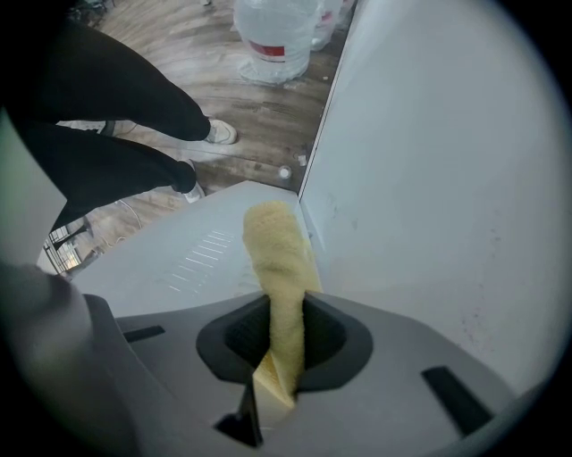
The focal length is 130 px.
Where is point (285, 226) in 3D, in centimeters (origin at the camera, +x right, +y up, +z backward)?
(-0.1, 0.1, -10.8)

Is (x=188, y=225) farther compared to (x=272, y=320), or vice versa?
(x=188, y=225)

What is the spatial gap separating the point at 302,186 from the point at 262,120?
0.388 m

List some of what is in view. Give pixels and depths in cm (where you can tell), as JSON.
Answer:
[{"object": "white wall", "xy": [438, 179]}, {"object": "white water dispenser", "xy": [197, 254]}, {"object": "yellow cloth", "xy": [278, 269], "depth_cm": 10.2}]

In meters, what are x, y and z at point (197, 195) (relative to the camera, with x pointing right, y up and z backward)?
(-0.500, 0.175, -0.655)

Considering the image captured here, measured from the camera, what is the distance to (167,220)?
17.5 centimetres

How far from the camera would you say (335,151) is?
29.6 centimetres

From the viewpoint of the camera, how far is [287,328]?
3.62 inches

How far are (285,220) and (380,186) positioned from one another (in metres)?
0.111

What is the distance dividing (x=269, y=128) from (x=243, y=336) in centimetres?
74.6

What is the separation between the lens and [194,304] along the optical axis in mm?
102

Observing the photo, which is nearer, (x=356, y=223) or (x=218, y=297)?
(x=218, y=297)

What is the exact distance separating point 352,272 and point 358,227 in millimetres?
54

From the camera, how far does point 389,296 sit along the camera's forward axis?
85mm

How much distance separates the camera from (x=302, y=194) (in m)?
0.620

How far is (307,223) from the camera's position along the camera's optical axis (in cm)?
34.1

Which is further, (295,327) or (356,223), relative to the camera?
(356,223)

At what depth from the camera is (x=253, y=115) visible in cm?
53.6
